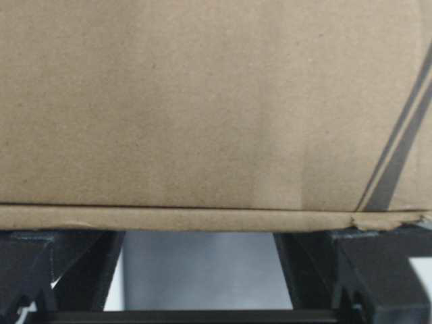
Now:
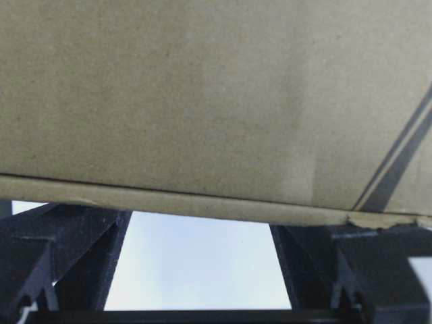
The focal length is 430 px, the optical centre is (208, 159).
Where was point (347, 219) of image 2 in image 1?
moved
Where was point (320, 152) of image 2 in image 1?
moved
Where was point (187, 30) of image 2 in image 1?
out of view
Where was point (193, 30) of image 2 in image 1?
out of view
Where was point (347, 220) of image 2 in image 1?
moved
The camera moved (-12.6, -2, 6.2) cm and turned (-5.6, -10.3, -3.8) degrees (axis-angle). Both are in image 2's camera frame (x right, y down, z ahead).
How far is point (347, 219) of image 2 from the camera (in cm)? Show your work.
Same point in image 1: it moved, so can't triangulate
Estimated depth ≈ 9.6 cm
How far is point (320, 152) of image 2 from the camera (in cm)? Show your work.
Same point in image 1: it moved, so can't triangulate
Estimated depth ≈ 9.3 cm
